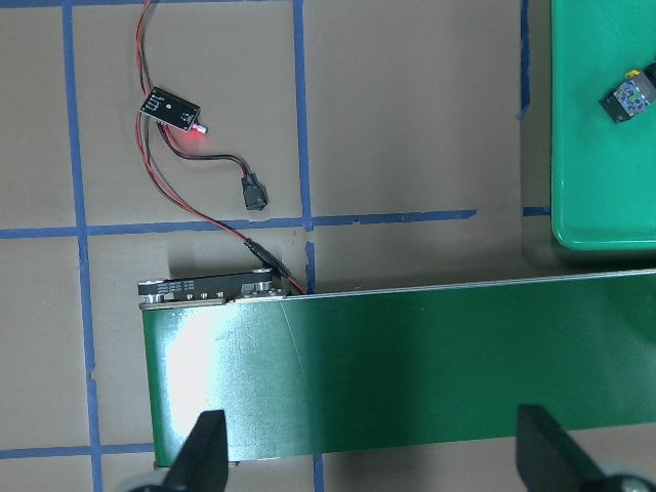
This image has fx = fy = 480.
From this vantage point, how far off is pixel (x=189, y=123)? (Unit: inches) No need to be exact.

about 19 in

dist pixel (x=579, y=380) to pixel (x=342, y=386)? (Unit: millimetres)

about 230 mm

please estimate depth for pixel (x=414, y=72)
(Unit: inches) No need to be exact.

about 20 in

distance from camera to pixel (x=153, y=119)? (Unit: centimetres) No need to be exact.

about 50 cm

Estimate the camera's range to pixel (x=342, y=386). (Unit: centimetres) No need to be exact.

about 45 cm

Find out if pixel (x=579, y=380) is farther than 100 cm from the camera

no

